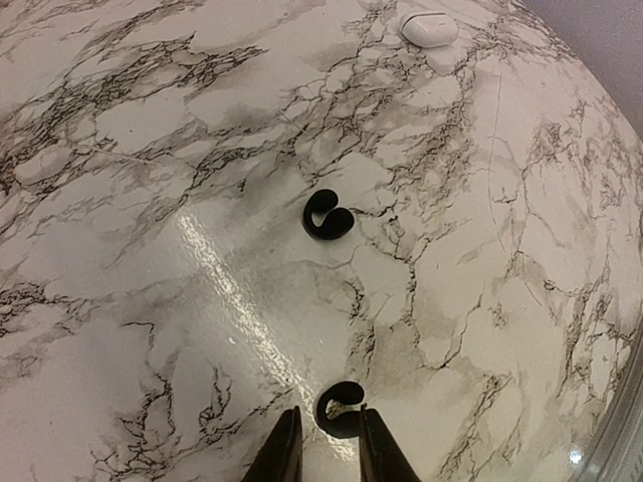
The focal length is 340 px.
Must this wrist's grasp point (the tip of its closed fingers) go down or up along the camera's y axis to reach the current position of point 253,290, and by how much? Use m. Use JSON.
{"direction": "up", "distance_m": 0.033}

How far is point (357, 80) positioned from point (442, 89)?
3.04 inches

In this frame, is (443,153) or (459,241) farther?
(443,153)

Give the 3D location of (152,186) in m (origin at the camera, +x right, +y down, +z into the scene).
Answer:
(-0.091, -0.032, 0.158)

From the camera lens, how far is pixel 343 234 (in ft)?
0.56

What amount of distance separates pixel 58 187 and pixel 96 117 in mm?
49

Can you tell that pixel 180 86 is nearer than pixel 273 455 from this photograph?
No

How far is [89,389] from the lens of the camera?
119 millimetres

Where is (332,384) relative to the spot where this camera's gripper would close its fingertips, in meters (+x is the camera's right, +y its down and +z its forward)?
(0.001, 0.011, 0.058)

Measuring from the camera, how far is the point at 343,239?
176 millimetres

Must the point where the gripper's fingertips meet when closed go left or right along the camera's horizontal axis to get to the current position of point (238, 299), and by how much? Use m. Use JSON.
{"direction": "left", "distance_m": 0.042}

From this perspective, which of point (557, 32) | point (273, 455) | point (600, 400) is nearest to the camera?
point (273, 455)

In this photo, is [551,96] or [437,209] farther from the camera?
[551,96]

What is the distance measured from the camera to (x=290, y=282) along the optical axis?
0.16 m

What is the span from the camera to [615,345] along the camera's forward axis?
21.4 cm

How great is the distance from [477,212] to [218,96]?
182 millimetres

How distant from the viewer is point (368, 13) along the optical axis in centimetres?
26.0

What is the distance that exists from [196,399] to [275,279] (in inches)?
2.66

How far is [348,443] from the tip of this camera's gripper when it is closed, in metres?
0.06

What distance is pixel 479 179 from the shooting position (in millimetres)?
221

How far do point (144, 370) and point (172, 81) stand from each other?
168 mm

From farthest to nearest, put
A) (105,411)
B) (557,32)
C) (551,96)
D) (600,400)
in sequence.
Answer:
(557,32)
(551,96)
(600,400)
(105,411)

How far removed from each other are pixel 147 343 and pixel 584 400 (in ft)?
0.95

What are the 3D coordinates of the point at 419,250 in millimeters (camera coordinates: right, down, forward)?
(52, 2, 187)

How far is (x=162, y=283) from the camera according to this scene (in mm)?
145

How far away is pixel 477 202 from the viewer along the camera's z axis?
21.3cm

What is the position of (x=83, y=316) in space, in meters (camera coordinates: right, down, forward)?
(-0.114, 0.032, 0.128)
